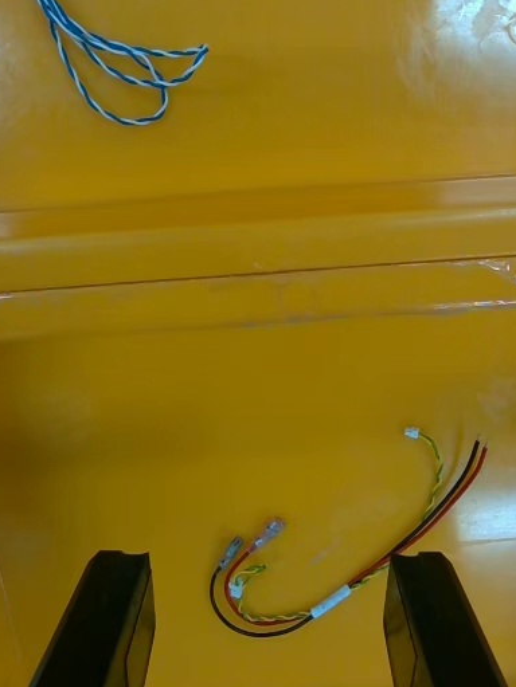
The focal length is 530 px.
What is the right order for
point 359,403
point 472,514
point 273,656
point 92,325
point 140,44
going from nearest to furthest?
point 92,325
point 140,44
point 359,403
point 472,514
point 273,656

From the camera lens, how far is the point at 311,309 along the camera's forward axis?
0.522 feet

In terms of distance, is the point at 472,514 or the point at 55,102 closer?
the point at 55,102

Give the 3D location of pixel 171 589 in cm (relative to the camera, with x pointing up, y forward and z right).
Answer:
(-12.4, 27.5, -4.3)

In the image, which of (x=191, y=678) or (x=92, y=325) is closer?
(x=92, y=325)

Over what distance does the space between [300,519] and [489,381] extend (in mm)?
110

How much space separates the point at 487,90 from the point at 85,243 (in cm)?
16.0

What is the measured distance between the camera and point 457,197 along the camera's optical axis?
0.583ft

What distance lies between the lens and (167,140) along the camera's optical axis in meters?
0.202

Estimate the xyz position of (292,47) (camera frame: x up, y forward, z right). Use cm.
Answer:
(11.1, 19.0, 1.3)

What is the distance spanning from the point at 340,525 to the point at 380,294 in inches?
5.77

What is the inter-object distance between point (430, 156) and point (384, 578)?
0.206m

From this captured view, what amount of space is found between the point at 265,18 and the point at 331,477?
0.645 ft

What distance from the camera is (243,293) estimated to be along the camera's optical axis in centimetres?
15.7

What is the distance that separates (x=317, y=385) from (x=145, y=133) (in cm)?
12.7

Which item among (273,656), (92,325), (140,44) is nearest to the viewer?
(92,325)

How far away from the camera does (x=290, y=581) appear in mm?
273

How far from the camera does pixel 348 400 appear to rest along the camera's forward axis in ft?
0.785

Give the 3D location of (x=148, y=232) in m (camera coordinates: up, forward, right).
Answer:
(0.032, 0.152, -0.031)

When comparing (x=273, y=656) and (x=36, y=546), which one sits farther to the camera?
(x=273, y=656)

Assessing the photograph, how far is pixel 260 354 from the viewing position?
232mm

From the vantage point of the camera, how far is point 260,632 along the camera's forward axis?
0.283 meters

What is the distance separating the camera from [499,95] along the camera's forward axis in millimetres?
196
